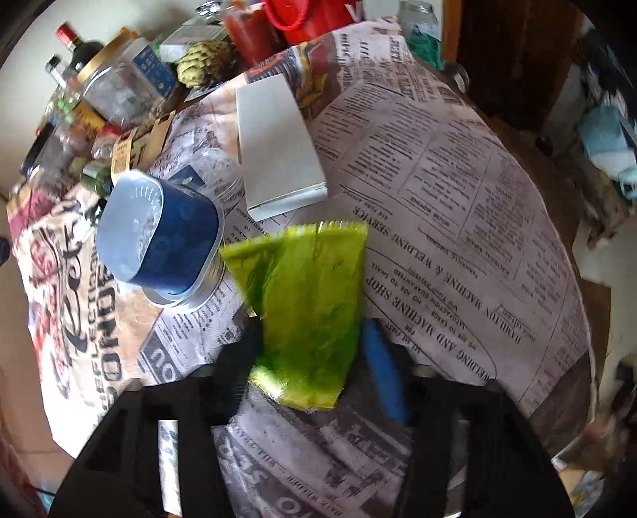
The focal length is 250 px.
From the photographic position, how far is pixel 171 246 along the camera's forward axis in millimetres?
106

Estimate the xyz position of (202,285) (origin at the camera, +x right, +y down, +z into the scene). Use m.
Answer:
(-0.069, 0.014, 0.145)

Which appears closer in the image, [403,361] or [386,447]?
[403,361]

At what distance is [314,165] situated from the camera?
14.3cm

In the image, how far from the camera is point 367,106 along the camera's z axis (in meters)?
0.168

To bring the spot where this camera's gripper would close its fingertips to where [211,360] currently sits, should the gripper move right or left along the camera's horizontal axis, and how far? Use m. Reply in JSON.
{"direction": "left", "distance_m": 0.066}

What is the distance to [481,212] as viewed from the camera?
0.407 feet

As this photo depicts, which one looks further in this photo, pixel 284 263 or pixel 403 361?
pixel 284 263

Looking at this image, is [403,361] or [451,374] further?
[451,374]

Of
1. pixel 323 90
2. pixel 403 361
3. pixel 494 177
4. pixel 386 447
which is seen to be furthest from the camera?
pixel 323 90

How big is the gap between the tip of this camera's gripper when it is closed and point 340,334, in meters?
0.024

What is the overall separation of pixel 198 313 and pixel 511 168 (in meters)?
0.246

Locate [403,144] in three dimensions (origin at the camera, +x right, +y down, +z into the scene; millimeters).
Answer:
(65, -85, 150)

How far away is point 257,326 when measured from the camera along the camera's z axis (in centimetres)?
10.8

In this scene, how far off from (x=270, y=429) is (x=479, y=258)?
157 millimetres

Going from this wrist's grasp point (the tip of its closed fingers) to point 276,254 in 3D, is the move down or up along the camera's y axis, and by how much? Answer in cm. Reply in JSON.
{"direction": "up", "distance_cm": 4.1}

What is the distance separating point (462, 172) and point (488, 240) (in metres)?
0.050

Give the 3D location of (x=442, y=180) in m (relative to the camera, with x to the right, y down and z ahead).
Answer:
(0.085, -0.054, 0.136)

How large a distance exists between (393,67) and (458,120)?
0.316ft

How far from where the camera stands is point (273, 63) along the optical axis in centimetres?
20.3

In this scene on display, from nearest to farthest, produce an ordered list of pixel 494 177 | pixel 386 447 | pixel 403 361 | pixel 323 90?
pixel 403 361
pixel 386 447
pixel 494 177
pixel 323 90

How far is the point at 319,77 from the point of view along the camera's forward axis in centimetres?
19.3

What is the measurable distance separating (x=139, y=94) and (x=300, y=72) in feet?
0.694

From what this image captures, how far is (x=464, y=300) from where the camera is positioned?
0.114m

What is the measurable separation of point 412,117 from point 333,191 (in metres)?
0.094

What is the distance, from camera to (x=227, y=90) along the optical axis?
21.9 centimetres

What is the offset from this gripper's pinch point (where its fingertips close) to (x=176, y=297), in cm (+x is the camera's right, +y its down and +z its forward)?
(-8.6, -1.5, 0.7)
